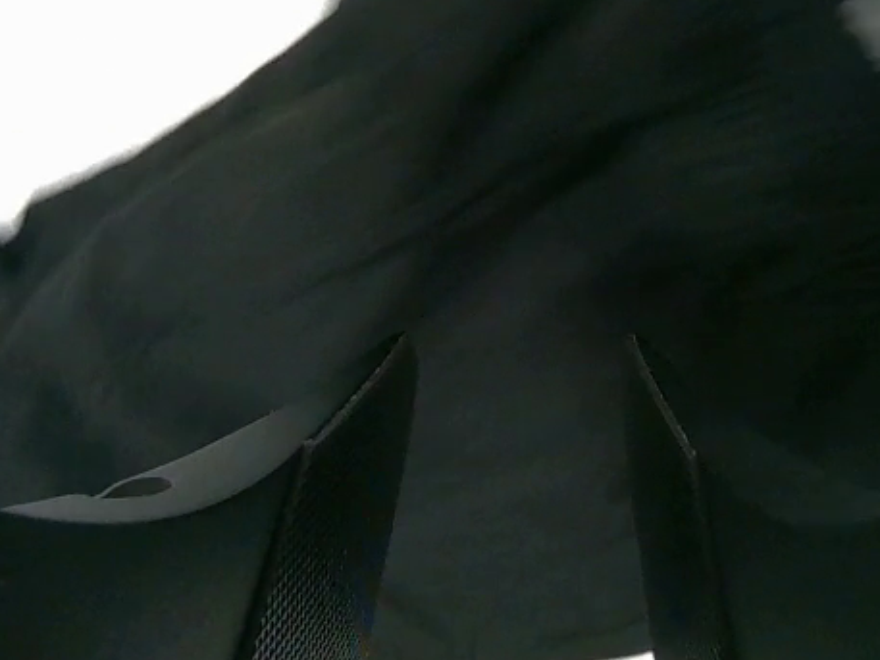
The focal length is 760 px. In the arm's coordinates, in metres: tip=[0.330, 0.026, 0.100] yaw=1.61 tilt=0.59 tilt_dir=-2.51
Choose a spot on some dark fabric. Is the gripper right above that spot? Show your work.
Dark fabric: pixel (592, 116)
Spot straight below the gripper: (601, 251)
Error right in the image ~ -0.004 m
Error up in the image ~ 0.034 m
Image right, in the arm's axes = (cos(yaw), sin(yaw)) = (cos(1.61), sin(1.61)) = (-0.039, 0.999)
Image up, in the arm's axes = (-sin(yaw), cos(yaw)) = (-0.999, -0.039)
Move = error right * image right + error up * image up = -0.004 * (-0.039, 0.999) + 0.034 * (-0.999, -0.039) = (-0.034, -0.005) m
Target = tip + move = (0.330, 0.026) + (-0.034, -0.005) = (0.296, 0.021) m
Distance to move = sqrt((-0.034)**2 + (-0.005)**2) = 0.034 m
Lined up (within 0.02 m)? 0.034 >= 0.02, so no
